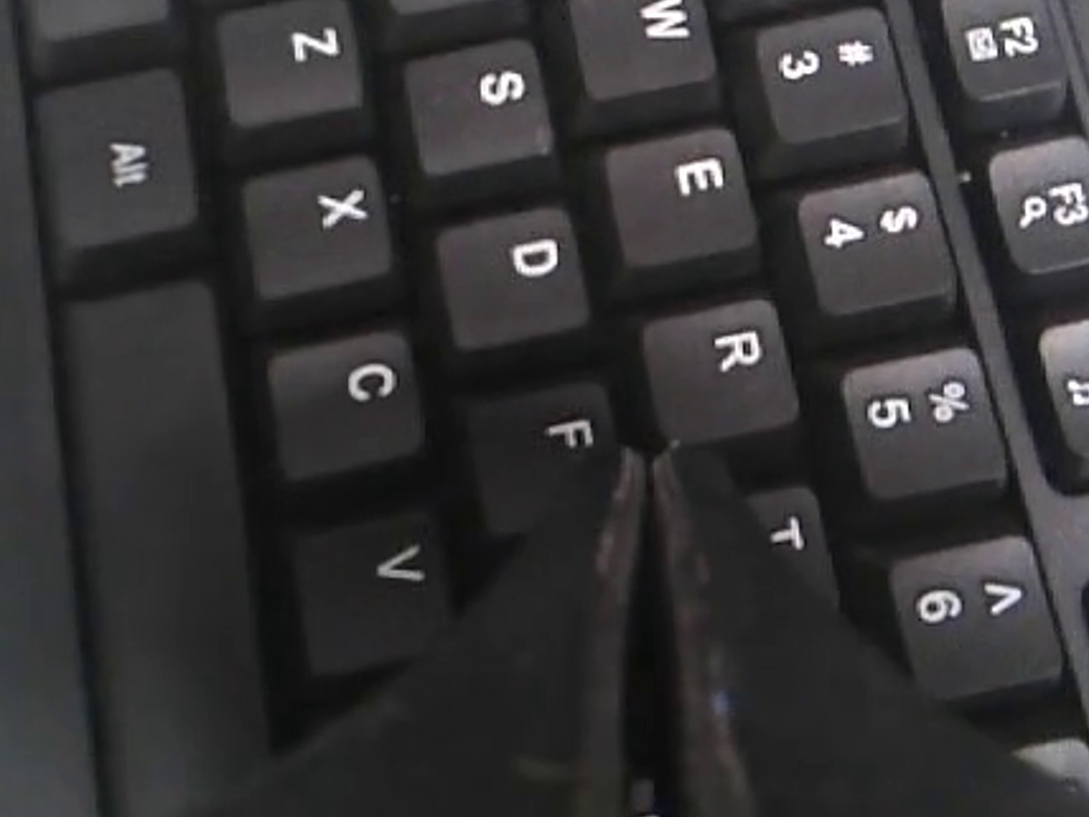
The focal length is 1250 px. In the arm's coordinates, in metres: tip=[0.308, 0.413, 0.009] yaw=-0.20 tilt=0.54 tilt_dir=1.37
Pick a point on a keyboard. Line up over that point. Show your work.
Keyboard: at (459, 105)
Where the gripper would land: (645, 601)
Gap right in the image ~ -0.021 m
Gap up in the image ~ 0.052 m
Image right, in the arm's axes = (cos(yaw), sin(yaw)) = (cos(-0.20), sin(-0.20)) = (0.980, -0.199)
Image up, in the arm's axes = (-sin(yaw), cos(yaw)) = (0.199, 0.980)
Move = gap right * image right + gap up * image up = -0.021 * (0.980, -0.199) + 0.052 * (0.199, 0.980) = (-0.010, 0.055) m
Target = tip + move = (0.308, 0.413) + (-0.010, 0.055) = (0.298, 0.468) m
Distance to move = sqrt((-0.010)**2 + 0.055**2) = 0.056 m
Already lined up (within 0.02 m)? 0.056 >= 0.02, so no
